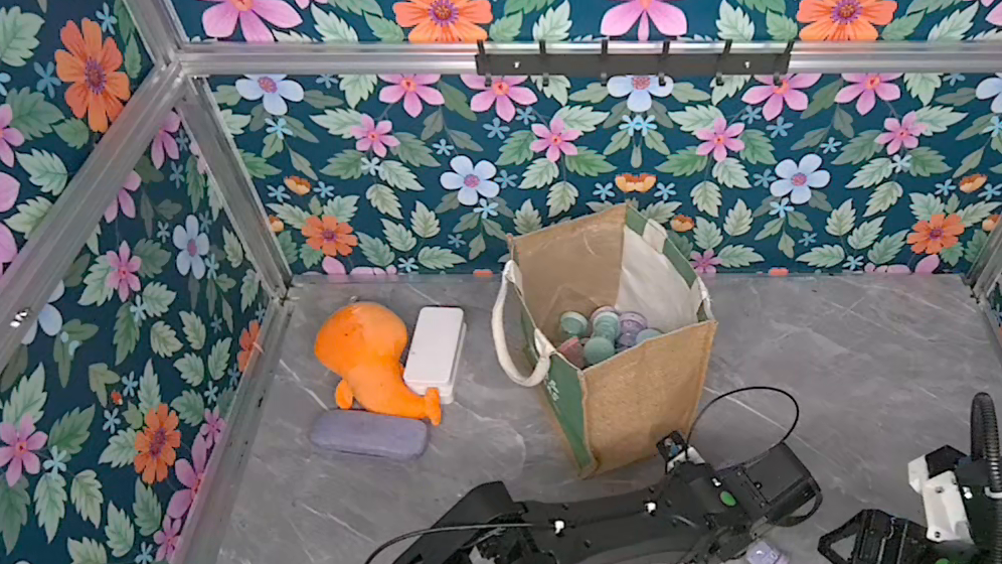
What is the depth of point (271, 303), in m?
1.265
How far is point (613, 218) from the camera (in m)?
1.003
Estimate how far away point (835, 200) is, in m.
1.158
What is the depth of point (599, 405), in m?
0.889
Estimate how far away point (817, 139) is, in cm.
106.9
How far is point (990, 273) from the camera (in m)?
1.229
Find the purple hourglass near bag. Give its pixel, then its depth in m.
(632, 321), 1.069 m
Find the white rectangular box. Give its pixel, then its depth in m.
(436, 341), 1.089 m
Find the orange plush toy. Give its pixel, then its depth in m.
(362, 344), 1.041 m
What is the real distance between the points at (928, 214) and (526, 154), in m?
0.638
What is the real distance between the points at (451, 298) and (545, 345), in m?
0.409
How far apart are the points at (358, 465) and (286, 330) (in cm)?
31.2
